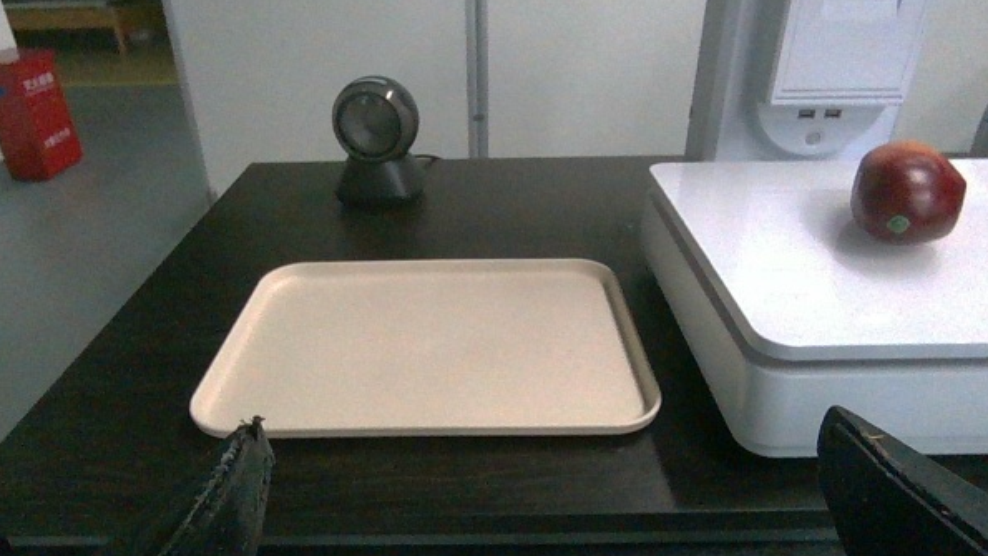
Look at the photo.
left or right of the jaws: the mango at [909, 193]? right
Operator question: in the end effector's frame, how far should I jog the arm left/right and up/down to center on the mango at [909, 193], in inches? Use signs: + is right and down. [10.0, 3.2]
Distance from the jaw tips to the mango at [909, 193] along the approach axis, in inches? 11.9
